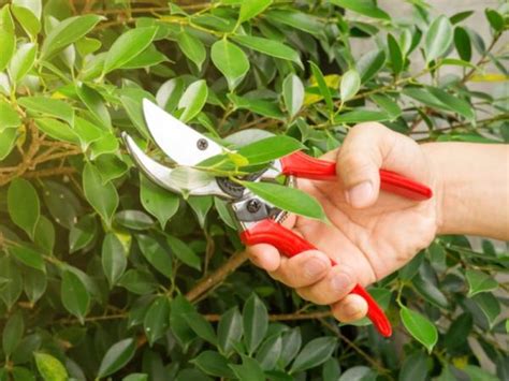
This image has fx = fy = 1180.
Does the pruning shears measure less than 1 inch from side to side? No.
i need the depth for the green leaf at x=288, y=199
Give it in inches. 26.0 inches.
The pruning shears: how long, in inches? 8.0 inches.
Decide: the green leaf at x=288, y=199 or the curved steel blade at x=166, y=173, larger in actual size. The curved steel blade.
